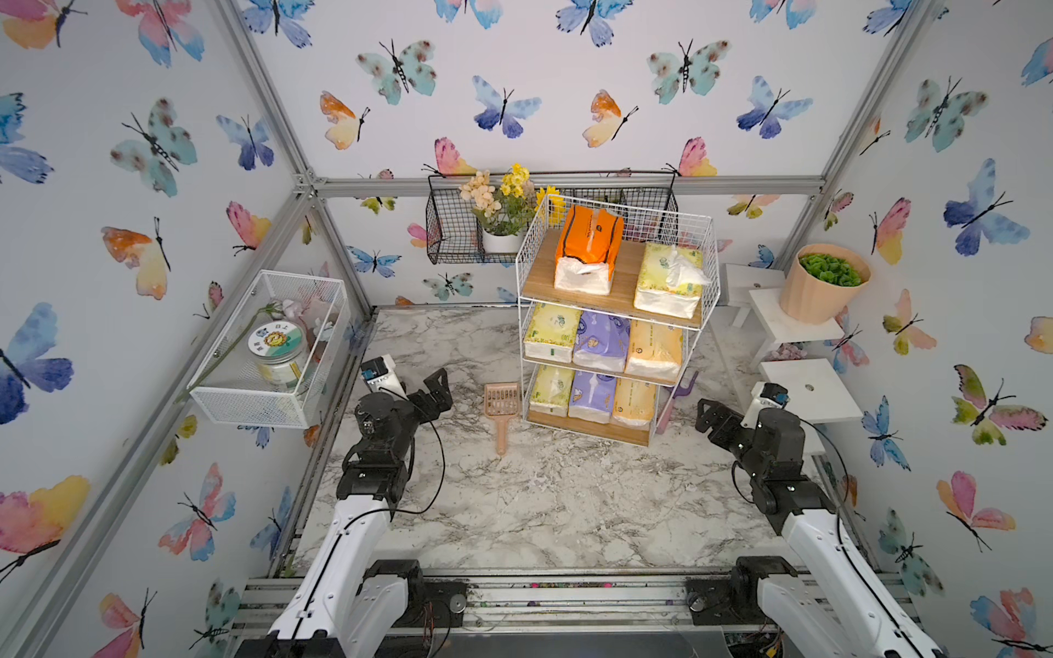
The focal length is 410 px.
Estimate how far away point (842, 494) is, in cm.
93.0
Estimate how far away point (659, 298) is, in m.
0.622
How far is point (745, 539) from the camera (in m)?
0.830
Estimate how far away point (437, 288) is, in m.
1.229
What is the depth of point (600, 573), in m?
0.804
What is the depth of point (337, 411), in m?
1.071
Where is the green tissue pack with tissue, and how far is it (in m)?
(671, 278), 0.630 m
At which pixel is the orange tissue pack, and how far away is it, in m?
(588, 248), 0.648 m
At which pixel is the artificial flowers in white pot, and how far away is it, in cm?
(504, 219), 94.2 cm
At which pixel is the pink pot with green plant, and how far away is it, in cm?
(820, 282), 79.0 cm
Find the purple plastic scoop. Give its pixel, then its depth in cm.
(678, 390), 105.4 cm
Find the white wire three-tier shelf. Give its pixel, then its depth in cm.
(616, 302), 67.6 cm
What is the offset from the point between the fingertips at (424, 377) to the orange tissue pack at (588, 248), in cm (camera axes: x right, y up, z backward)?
30.3, 21.3, 15.8
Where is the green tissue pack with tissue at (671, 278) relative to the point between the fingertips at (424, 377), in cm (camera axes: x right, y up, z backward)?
42.7, 16.3, 17.5
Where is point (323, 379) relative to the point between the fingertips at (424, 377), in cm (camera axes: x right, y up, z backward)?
-14.7, 0.4, 9.2
